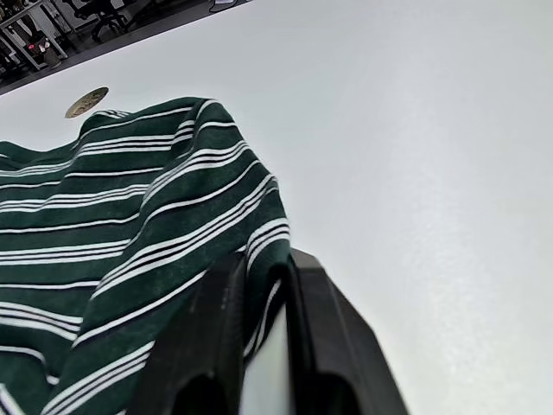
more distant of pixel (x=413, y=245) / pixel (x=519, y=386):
pixel (x=413, y=245)
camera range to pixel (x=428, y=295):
9.1 centimeters
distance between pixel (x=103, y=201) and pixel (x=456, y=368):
17.8 centimeters
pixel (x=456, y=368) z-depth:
7.7 centimeters
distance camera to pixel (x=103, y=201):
15.1 centimeters
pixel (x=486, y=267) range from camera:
9.2 centimeters
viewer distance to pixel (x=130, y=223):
13.7 centimeters
